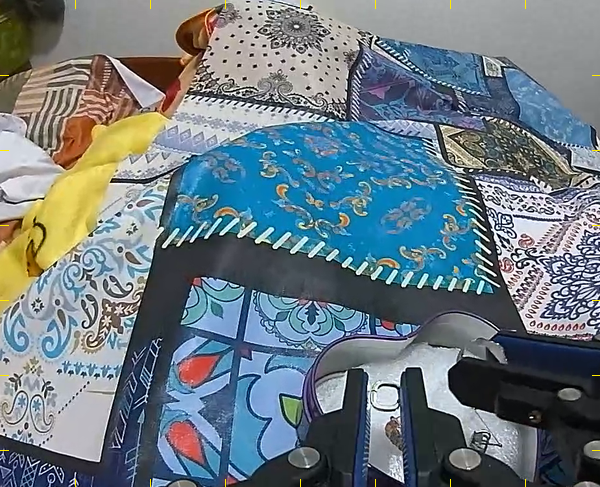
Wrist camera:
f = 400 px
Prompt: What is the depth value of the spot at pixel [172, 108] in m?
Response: 0.513 m

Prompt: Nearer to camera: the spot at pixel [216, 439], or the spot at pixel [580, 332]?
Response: The spot at pixel [216, 439]

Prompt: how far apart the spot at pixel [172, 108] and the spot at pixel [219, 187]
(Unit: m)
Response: 0.337 m

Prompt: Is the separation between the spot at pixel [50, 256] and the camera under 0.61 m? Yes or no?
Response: Yes

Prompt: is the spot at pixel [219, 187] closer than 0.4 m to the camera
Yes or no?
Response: Yes

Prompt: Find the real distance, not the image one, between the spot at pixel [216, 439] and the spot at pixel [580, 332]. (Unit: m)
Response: 0.202 m

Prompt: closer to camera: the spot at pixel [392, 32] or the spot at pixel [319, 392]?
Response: The spot at pixel [319, 392]

